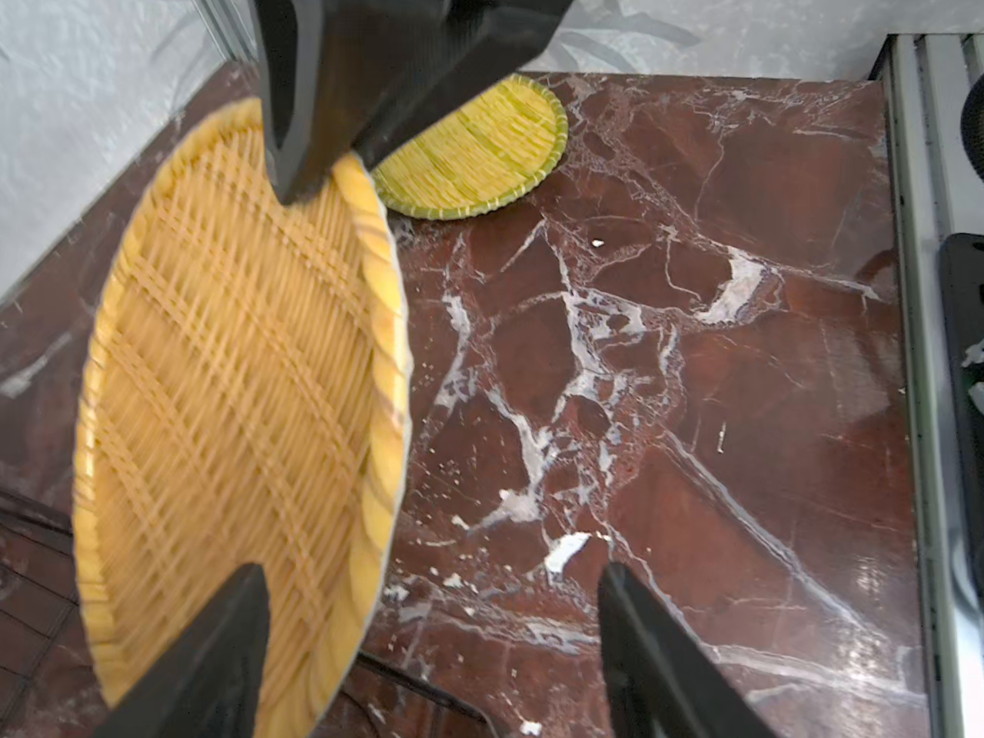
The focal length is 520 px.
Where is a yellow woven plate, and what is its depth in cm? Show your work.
Pixel: (491, 151)
Endpoints: (400, 211), (561, 105)
Span in pixels = √((561 − 400)² + (211 − 105)²) = 193 px
Physical span ≈ 16.7 cm
Distance = focal length × physical span / span in pixels = 520 × 16.7 / 193 = 45.0 cm
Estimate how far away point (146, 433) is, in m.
0.188
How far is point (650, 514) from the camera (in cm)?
27.6
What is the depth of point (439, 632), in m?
0.266
